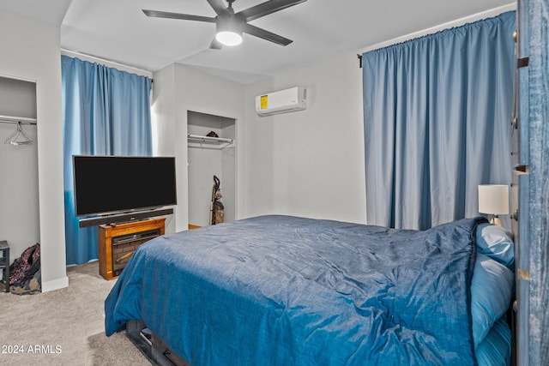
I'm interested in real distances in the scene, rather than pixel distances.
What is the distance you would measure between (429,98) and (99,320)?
144 inches

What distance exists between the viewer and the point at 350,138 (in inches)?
148

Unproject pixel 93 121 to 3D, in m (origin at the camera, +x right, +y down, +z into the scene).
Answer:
(-2.28, -0.78, 3.75)

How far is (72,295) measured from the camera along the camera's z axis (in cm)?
290

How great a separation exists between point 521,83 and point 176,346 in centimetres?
182

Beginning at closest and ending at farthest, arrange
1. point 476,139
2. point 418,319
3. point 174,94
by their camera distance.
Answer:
point 418,319
point 476,139
point 174,94

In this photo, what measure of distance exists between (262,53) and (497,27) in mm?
2400

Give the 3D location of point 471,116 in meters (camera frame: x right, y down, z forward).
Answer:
(1.83, -0.62, 2.77)

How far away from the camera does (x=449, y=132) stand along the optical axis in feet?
9.50

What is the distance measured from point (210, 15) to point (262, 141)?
7.15 ft

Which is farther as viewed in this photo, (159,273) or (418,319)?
(159,273)

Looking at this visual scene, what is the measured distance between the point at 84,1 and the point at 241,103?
2.66 meters

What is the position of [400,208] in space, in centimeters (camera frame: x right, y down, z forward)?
(135, 28, 322)

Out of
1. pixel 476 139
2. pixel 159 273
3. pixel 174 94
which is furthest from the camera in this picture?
pixel 174 94

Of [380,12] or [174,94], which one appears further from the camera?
[174,94]

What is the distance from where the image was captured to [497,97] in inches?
104

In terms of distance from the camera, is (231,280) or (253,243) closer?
(231,280)

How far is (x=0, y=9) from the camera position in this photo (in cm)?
268

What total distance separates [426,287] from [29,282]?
3.58 m

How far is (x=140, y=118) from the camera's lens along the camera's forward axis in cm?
420

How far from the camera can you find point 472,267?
1.18 metres

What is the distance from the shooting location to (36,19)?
286 centimetres

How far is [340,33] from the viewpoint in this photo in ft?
10.5
